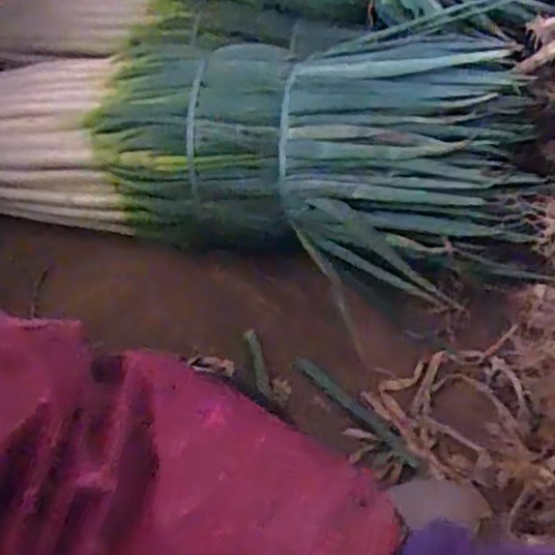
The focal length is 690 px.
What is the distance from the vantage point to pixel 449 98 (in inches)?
36.96

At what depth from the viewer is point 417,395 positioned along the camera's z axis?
3.065 ft

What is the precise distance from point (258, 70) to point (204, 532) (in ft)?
2.620

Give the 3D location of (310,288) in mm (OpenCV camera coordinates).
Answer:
(49, 16, 1003)

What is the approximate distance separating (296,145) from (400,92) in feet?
0.528

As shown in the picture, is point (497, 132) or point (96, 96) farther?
point (96, 96)

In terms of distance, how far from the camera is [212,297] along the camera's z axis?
1.101 m

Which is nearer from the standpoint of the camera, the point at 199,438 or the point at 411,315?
the point at 199,438

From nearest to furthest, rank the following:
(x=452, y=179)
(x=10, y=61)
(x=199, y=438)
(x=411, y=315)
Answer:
(x=199, y=438) < (x=452, y=179) < (x=411, y=315) < (x=10, y=61)

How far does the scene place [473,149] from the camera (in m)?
0.918

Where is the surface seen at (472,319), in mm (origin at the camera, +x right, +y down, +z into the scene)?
(295, 64, 1037)

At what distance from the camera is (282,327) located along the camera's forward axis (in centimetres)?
104.5

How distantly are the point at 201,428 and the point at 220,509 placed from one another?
4.5 centimetres

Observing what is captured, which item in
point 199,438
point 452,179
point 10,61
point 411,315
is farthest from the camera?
point 10,61

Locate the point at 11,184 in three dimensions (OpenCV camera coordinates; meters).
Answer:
(-0.405, -0.142, 1.067)

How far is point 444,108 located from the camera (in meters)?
0.938

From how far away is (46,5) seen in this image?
50.36 inches

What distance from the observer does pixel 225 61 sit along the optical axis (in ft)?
3.310

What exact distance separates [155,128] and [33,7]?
492 mm

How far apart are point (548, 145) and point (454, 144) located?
0.147 m

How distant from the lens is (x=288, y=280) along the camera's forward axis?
3.355 ft

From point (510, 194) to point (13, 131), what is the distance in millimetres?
725

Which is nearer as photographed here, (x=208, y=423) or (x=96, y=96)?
(x=208, y=423)
